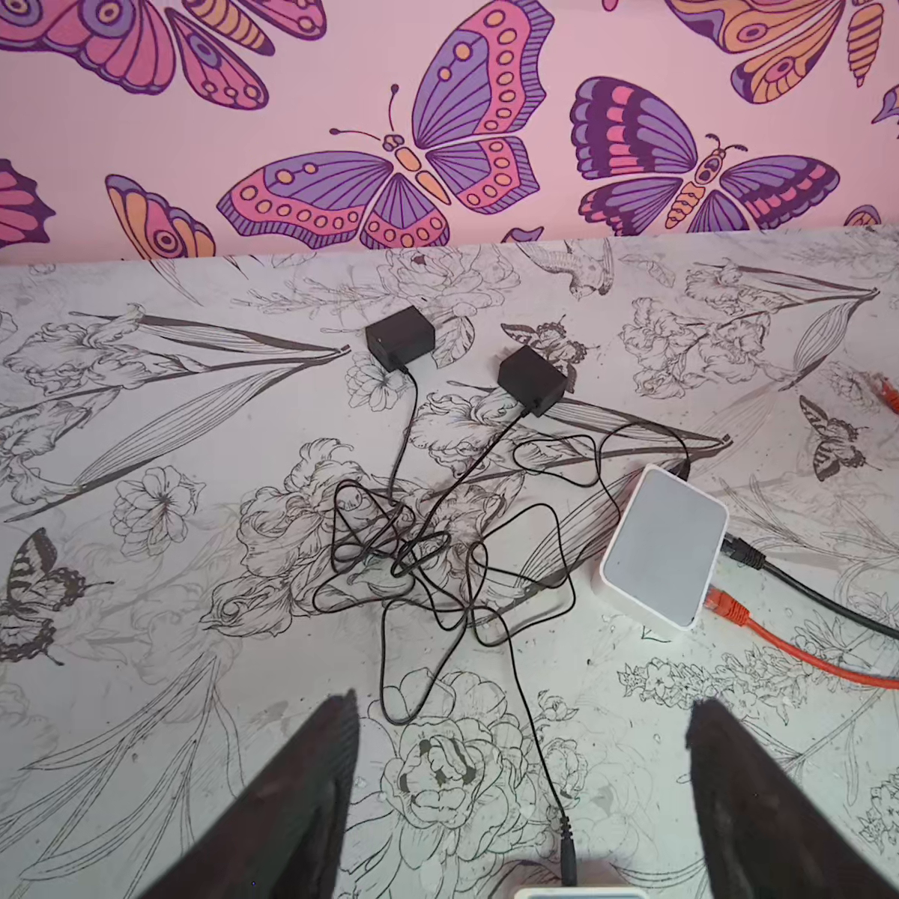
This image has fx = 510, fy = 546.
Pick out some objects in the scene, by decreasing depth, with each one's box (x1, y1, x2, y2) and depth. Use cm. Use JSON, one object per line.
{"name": "black power adapter", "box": [365, 306, 435, 372], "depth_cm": 42.1}
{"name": "black power adapter", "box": [497, 345, 568, 417], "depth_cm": 41.6}
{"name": "white router box", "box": [593, 465, 728, 639], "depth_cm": 34.2}

